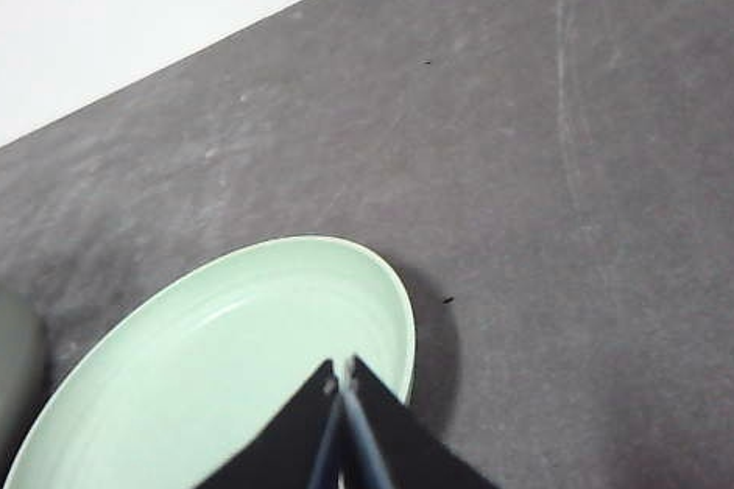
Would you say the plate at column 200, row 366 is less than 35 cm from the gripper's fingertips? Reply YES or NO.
YES
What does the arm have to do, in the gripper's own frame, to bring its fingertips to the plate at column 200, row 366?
7.0 cm to the left; 11.2 cm down; 18.7 cm forward
